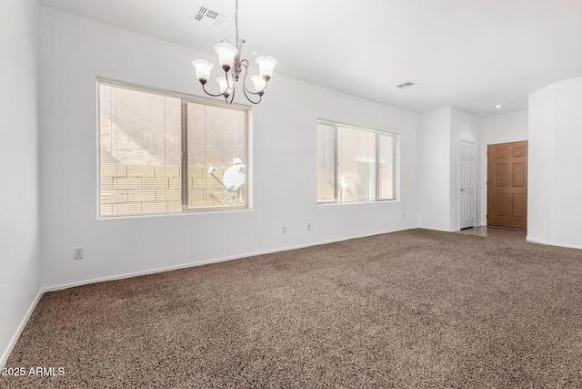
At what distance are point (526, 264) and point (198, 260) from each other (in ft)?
14.1

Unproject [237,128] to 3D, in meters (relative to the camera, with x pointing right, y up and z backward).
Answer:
(-0.79, 0.98, -4.20)

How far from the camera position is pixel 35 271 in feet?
8.41

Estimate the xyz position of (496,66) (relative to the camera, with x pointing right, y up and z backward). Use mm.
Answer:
(3014, 1885, -4145)

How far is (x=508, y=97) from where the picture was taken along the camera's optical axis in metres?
5.56

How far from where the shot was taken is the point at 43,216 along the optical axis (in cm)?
281

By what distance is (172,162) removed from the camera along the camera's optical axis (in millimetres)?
3631

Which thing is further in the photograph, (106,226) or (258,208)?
(258,208)

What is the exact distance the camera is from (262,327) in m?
2.06

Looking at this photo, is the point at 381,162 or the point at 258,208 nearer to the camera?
the point at 258,208

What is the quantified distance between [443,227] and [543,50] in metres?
3.81

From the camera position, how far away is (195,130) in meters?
3.81

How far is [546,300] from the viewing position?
254cm

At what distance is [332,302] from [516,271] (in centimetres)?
252

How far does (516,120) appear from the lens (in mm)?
6691

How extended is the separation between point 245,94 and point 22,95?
2.52 meters

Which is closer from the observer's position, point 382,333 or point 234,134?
point 382,333

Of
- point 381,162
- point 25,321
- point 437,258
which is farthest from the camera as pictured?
point 381,162

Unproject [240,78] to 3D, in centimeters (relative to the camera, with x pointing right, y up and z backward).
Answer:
(-72, 166, -404)

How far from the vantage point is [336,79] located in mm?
4703

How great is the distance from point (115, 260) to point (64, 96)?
1.81 metres

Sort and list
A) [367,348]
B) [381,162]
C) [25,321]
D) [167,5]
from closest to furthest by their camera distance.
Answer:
[367,348] → [25,321] → [167,5] → [381,162]

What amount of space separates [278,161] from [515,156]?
602 centimetres
